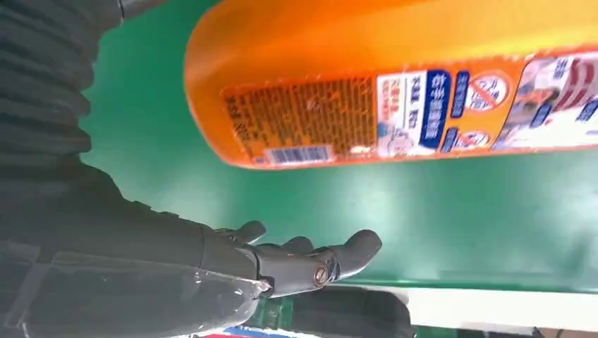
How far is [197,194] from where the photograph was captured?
36.7 centimetres

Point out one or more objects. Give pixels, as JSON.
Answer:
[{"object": "orange bottle", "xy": [395, 78]}]
